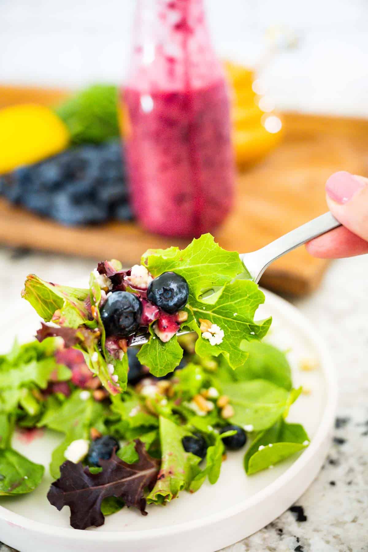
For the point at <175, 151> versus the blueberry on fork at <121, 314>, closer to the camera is the blueberry on fork at <121, 314>.
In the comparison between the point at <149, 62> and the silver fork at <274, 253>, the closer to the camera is the silver fork at <274, 253>.
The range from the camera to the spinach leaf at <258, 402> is 13.5 inches.
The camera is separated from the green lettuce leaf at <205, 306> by 11.8 inches.
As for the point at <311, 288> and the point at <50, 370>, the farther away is the point at <311, 288>.
